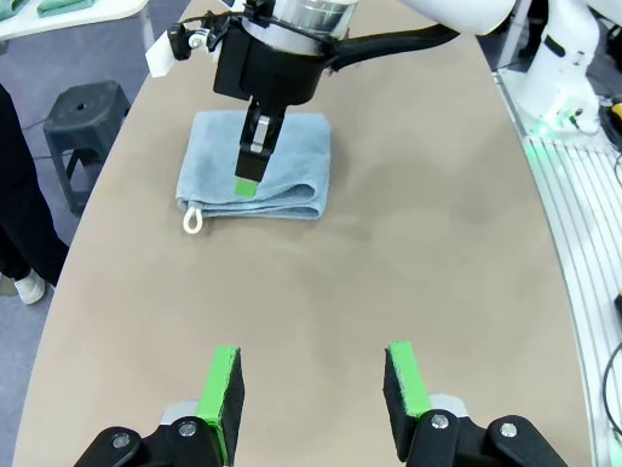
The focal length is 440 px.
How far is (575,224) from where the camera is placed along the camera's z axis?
27.60 inches

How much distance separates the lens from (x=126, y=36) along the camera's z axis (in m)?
2.417

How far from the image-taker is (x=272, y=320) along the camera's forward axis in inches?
17.17

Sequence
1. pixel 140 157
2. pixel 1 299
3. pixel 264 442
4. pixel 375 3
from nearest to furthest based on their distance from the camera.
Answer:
pixel 264 442
pixel 140 157
pixel 375 3
pixel 1 299

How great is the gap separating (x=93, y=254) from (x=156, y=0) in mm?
2948

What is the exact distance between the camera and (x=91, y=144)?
1350 millimetres

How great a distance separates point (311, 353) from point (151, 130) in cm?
39.9

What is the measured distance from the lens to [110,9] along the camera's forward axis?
86.6 cm

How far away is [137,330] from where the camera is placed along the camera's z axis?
16.62 inches

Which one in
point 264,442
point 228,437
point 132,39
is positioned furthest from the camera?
point 132,39

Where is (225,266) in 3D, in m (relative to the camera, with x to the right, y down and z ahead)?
(-0.093, 0.036, 0.471)

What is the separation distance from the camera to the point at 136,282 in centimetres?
45.5

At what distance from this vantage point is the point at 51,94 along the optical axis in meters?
2.088

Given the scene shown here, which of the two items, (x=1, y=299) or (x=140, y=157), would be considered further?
(x=1, y=299)

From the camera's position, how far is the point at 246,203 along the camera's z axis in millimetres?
513

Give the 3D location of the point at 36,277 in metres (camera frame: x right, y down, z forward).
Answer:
(-0.972, 0.148, 1.341)

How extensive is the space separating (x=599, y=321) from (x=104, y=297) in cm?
71.3

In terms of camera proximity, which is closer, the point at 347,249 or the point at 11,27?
the point at 347,249

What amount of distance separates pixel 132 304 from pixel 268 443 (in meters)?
0.205

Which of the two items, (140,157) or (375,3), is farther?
(375,3)

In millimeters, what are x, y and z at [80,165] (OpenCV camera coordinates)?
(-999, -304, 1712)

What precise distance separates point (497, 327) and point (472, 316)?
0.103 ft

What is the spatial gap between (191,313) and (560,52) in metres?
0.810
